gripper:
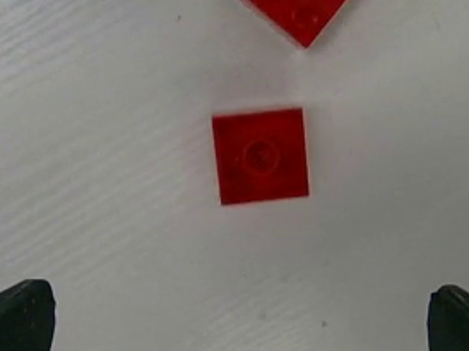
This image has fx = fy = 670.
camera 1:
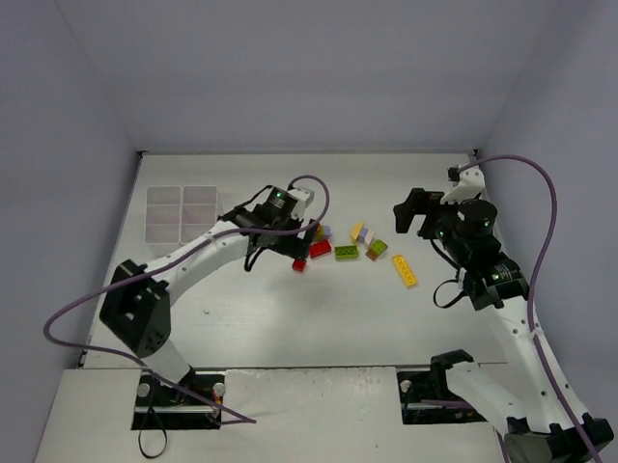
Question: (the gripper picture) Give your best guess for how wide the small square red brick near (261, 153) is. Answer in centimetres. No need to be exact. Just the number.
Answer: 3

